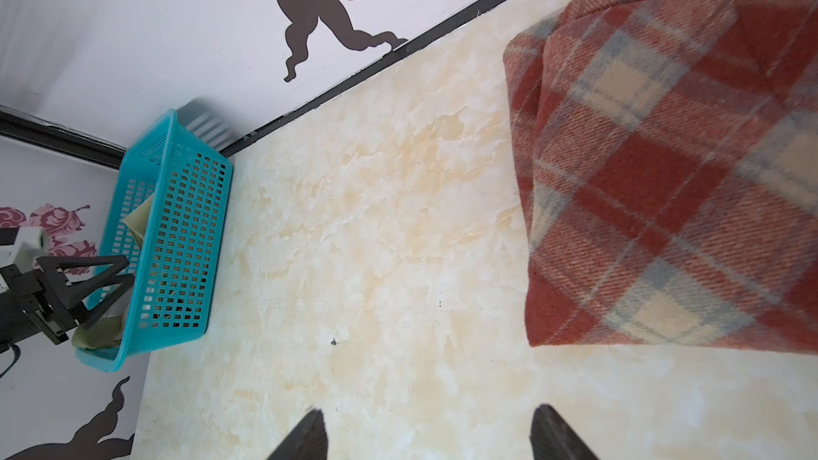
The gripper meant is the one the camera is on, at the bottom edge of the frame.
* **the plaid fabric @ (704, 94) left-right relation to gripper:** Right
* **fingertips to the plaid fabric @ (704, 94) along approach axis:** 12 cm
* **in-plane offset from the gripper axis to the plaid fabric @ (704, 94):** 14 cm to the right; 8 cm up
